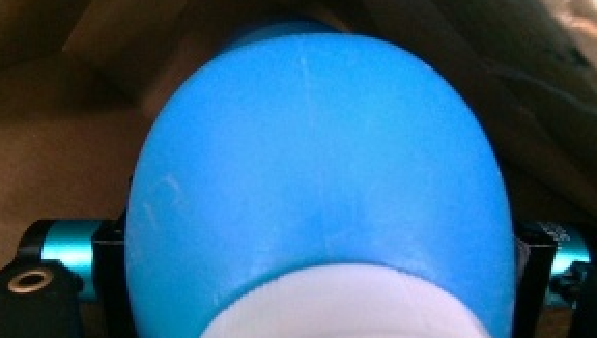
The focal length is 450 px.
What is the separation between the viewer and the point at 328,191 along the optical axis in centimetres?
6.6

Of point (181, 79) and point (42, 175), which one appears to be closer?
point (42, 175)

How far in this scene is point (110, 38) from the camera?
195 millimetres

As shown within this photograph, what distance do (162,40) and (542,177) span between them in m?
0.159

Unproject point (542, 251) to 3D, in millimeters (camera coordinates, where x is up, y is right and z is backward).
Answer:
(-16, 46, -88)

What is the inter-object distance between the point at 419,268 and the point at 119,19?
17.8 cm

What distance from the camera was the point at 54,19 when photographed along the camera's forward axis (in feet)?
0.519

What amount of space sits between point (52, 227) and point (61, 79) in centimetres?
10.9

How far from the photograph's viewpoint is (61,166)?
0.124m

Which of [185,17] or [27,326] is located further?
[185,17]

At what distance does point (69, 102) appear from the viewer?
0.520 feet

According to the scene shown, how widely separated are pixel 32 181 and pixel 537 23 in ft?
0.369

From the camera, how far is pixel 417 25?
0.102 metres

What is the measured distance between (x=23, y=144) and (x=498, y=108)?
0.122 m

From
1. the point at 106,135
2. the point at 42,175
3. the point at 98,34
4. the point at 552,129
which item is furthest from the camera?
the point at 98,34

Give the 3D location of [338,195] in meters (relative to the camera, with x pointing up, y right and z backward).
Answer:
(-0.004, 0.006, -0.066)

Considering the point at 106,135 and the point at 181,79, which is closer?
the point at 106,135

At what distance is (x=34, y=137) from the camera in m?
0.125

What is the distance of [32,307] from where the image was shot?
64 mm

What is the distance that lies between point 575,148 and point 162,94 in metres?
0.169

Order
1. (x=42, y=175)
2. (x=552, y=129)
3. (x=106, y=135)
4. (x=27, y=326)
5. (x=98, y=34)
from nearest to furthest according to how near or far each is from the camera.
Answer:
(x=27, y=326), (x=552, y=129), (x=42, y=175), (x=106, y=135), (x=98, y=34)

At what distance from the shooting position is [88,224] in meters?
0.083

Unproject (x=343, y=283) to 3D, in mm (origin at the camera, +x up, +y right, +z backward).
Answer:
(-15, 6, -61)
